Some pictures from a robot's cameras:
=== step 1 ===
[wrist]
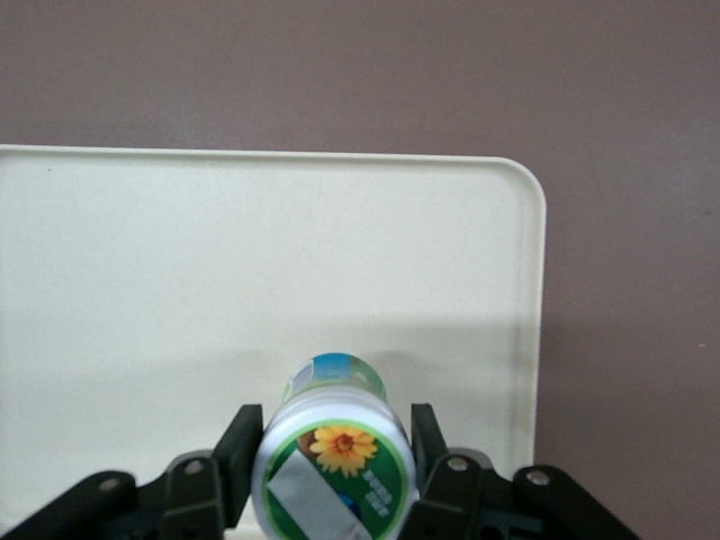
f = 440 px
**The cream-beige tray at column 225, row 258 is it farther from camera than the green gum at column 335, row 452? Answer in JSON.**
{"value": true}

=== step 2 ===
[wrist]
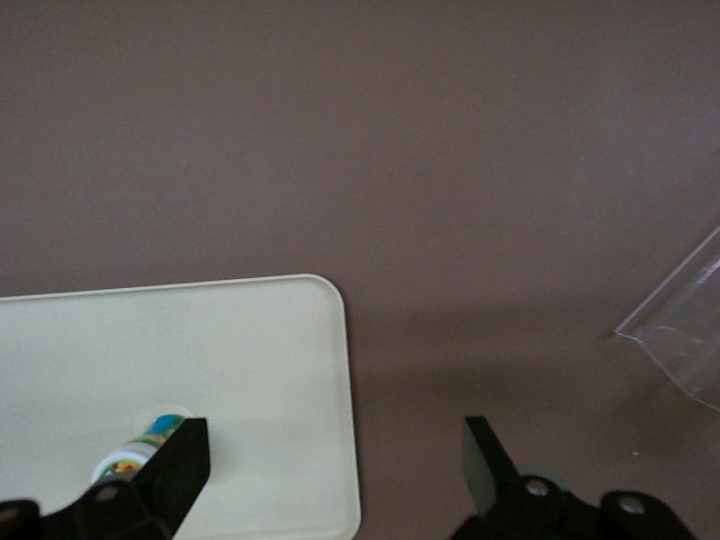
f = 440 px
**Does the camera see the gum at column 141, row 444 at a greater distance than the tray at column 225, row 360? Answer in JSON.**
{"value": false}

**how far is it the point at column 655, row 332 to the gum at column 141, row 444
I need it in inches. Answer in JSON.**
{"value_in": 19}

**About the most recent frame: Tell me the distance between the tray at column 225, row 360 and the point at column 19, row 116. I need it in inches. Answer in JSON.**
{"value_in": 12}

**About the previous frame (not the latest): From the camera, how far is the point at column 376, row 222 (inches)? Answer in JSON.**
{"value_in": 11}

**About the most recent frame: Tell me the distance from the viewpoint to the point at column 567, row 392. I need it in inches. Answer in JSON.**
{"value_in": 17}

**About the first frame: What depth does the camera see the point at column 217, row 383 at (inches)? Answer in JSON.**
{"value_in": 12}

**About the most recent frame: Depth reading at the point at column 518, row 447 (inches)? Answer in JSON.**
{"value_in": 17}

